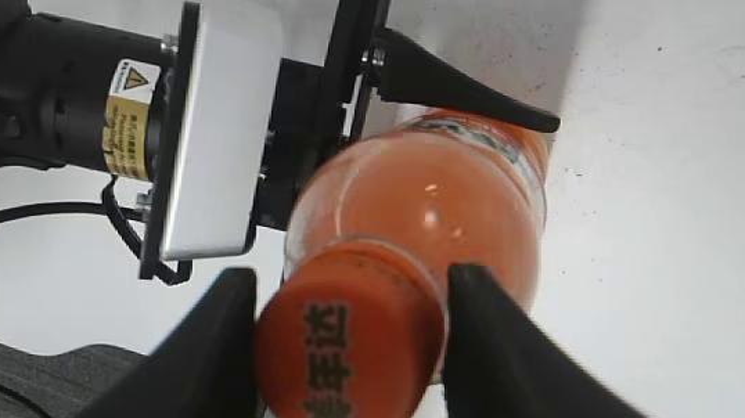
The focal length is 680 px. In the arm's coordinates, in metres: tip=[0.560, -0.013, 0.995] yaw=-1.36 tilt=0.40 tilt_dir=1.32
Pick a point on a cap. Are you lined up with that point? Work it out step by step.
Cap: at (348, 367)
Spot straight below the gripper: (354, 317)
Gap right in the image ~ 0.005 m
Gap up in the image ~ 0.001 m
Image right, in the arm's axes = (cos(yaw), sin(yaw)) = (cos(-1.36), sin(-1.36)) = (0.209, -0.978)
Image up, in the arm's axes = (-sin(yaw), cos(yaw)) = (0.978, 0.209)
Move = gap right * image right + gap up * image up = 0.005 * (0.209, -0.978) + 0.001 * (0.978, 0.209) = (0.002, -0.005) m
New position = tip + move = (0.560, -0.013) + (0.002, -0.005) = (0.562, -0.018) m
Distance to move = sqrt(0.002**2 + (-0.005)**2) = 0.005 m
Lined up (within 0.02 m)? 0.005 < 0.02, so yes
